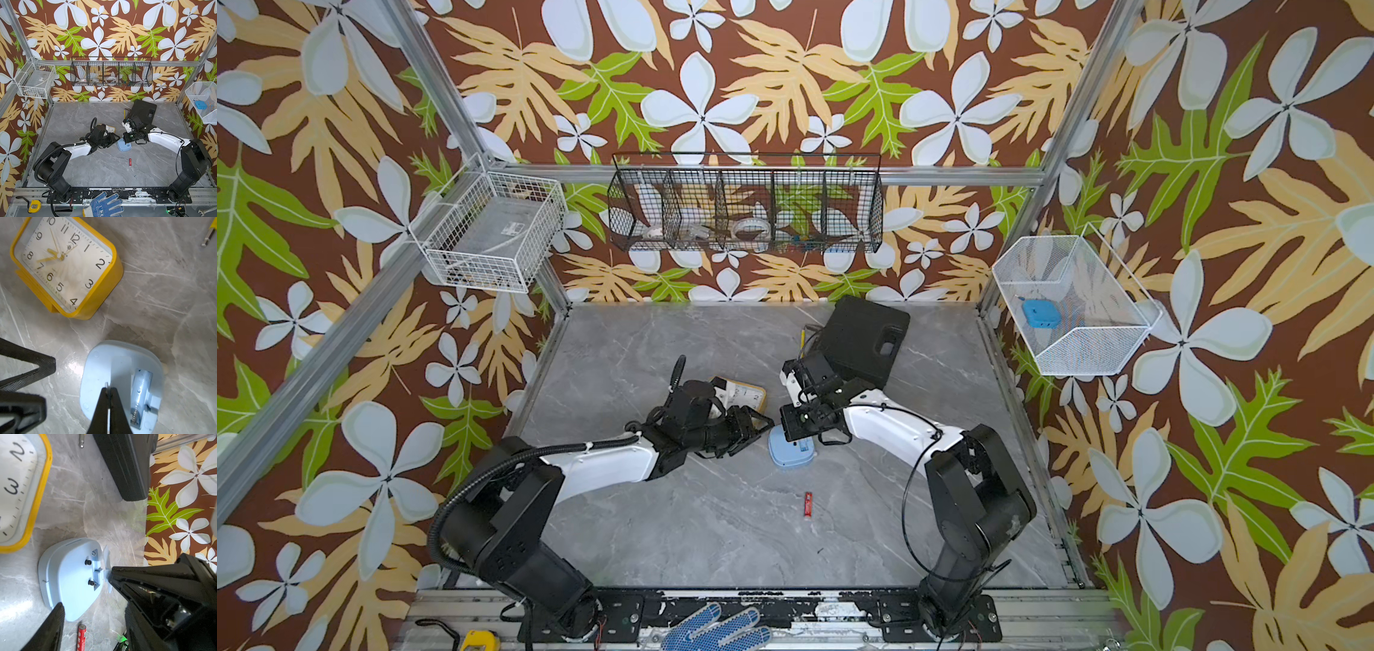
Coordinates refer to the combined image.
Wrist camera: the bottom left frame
### how much further does the gripper need to advance to be level with the red battery at (81, 637)
(in cm)
5.7 cm

### what's the side-to-side gap from the fingers to the red battery at (81, 637)
(in cm)
Left: 2.3 cm

